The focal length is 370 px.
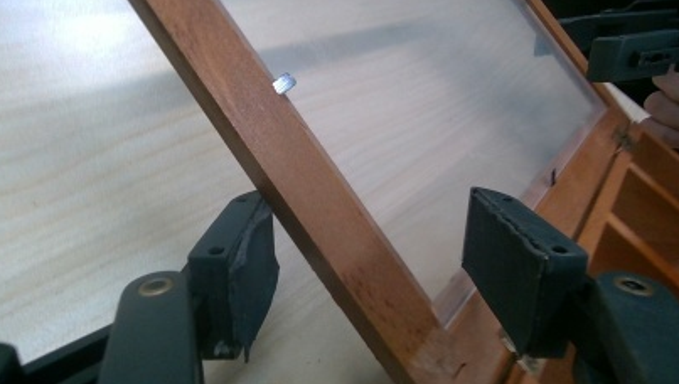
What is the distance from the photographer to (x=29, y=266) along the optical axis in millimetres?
114

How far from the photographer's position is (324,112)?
21.0cm

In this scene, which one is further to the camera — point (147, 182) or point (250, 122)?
point (147, 182)

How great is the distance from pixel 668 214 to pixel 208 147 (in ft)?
0.816

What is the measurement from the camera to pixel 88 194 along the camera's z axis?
13.3 cm

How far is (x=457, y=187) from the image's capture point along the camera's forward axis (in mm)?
216

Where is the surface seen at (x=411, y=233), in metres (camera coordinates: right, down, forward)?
(0.036, 0.021, 0.182)

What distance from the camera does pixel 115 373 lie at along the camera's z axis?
47 millimetres

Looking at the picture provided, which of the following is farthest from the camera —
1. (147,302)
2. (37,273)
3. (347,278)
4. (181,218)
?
(181,218)

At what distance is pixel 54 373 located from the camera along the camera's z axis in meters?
0.056

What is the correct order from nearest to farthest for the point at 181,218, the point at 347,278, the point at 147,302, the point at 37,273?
1. the point at 147,302
2. the point at 347,278
3. the point at 37,273
4. the point at 181,218

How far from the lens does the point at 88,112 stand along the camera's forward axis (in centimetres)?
15.2

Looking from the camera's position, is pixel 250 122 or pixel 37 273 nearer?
pixel 250 122

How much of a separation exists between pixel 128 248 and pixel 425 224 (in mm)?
134

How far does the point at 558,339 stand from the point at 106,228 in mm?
140

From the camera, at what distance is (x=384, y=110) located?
234mm

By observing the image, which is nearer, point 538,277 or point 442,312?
point 538,277

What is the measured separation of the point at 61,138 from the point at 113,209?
3.8 cm

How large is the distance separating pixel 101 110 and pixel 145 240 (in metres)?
0.065

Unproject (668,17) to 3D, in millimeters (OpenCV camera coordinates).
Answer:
(216, -115, 242)

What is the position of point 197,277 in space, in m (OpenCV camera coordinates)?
(-0.026, 0.016, 0.066)

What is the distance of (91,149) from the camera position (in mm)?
144

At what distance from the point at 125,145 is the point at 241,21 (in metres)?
0.121
